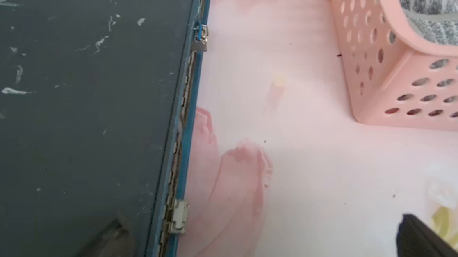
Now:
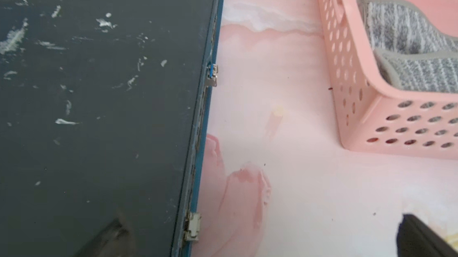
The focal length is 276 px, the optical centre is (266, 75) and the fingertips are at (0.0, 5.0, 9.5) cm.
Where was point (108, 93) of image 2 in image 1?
[69, 57]
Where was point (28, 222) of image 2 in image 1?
out of view
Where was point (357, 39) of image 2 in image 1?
out of view
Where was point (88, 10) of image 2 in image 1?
out of view
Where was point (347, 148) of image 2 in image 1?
[360, 121]
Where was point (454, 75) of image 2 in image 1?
out of view
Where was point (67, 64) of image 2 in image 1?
[20, 22]
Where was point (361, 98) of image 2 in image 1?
[381, 60]
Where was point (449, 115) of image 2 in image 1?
out of view
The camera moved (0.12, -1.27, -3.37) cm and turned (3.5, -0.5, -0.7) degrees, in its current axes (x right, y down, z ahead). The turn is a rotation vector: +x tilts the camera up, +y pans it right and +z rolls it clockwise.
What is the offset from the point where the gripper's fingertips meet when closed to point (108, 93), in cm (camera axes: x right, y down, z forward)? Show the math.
In image 1: (69, 57)
Lens distortion: small
Without the rotation = (69, 57) rotated by (-3.5, 0.5, 0.7) degrees = (73, 72)
Disparity in x = 73 - 108 = -35 px
Pixels from centre = 73 - 266 = -193 px
Depth = (focal length * move right - pixels from centre * move ahead) / disparity = (276 * 0.12 - (-193) * (-3.37)) / (-35) = (33.12 - 650.41) / (-35) = -617.29 / (-35) = 17.6 cm
Right of the camera = (x - centre x) * depth / focal length = (108 - 266) * 17.6 / 276 = -10.1 cm
Down from the camera = (y - centre y) * depth / focal length = (93 - 75) * 17.6 / 276 = 1.1 cm
From the fingertips = (right, down, depth) - fingertips = (-10.1, 1.1, 17.6) - (0.0, 5.0, 9.5) = (-10.1, -3.9, 8.1) cm
Between the fingers? no
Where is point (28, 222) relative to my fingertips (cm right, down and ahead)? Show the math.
In image 1: out of view, so can't triangulate
Estimated depth ≈ 13.4 cm
Right of the camera ≈ -11.6 cm
Down from the camera ≈ 6.7 cm
From the fingertips = (right, down, depth) - fingertips = (-11.6, 6.7, 13.4) - (0.0, 5.0, 9.5) = (-11.6, 1.7, 3.9) cm
Between the fingers? no
